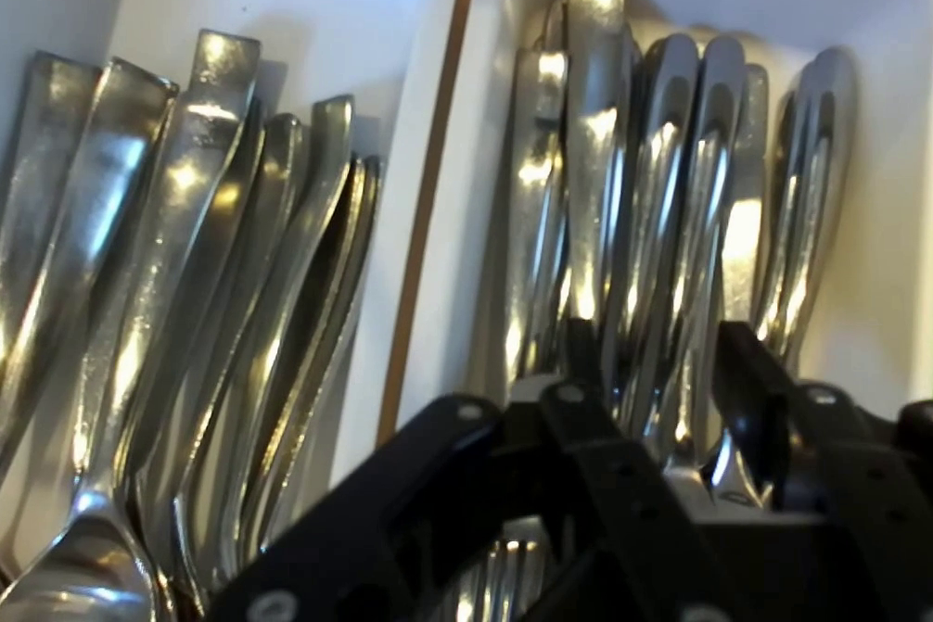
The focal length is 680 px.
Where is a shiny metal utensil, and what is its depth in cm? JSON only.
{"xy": [133, 95], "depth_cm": 19.0}
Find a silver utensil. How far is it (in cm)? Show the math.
Pixel: (277, 340)
Endpoints: (220, 545), (341, 96)
Span in the image = √((341 − 220)² + (545 − 96)²) = 465 px
Real span ≈ 12.5 cm
Depth = focal length × real span ÷ span in the image = 680 × 12.5 ÷ 465 = 18.3 cm
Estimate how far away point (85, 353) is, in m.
0.180
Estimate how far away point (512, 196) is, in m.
0.186
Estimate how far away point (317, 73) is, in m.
0.206
